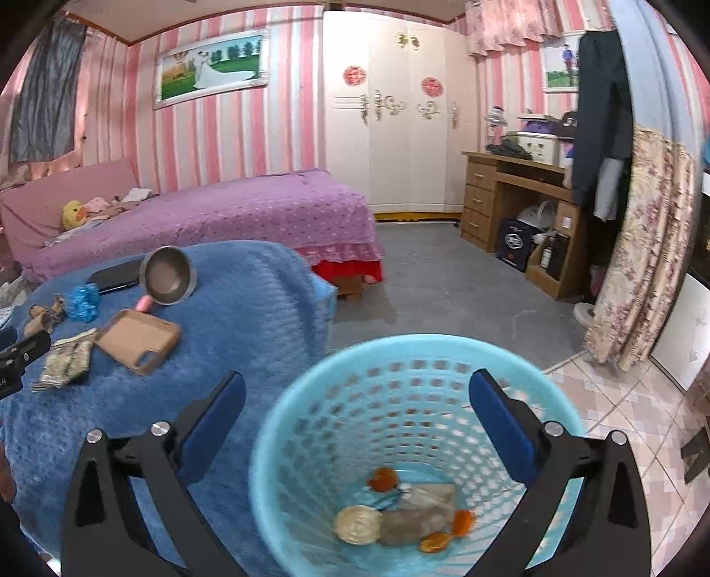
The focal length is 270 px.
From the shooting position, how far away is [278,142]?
252.4 centimetres

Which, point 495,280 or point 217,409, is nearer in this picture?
point 217,409

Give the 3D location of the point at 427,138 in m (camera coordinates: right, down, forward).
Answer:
(0.679, -1.455, 2.253)

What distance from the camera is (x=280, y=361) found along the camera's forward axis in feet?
0.89

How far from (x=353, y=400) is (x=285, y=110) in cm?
301.4

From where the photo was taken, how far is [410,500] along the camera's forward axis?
0.865 feet

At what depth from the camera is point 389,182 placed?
94.36 inches

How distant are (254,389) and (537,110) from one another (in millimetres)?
2600

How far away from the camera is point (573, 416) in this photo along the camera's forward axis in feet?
0.50

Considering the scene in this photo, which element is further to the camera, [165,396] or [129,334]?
[129,334]

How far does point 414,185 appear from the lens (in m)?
2.46

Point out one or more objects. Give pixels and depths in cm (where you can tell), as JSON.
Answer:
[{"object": "light blue basket", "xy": [337, 391], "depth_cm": 23.8}, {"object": "floral curtain", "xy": [644, 253]}, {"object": "purple bed", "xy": [213, 218], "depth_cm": 94.8}, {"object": "wooden desk", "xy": [515, 195], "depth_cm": 166.9}]

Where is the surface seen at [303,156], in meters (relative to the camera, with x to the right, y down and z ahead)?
(-0.565, -1.452, 2.661)

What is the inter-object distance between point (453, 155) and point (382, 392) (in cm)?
272.9

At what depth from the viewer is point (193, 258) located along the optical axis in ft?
1.39

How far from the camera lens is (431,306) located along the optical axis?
4.132 ft

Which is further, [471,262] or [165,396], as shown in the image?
[471,262]

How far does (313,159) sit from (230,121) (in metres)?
1.04
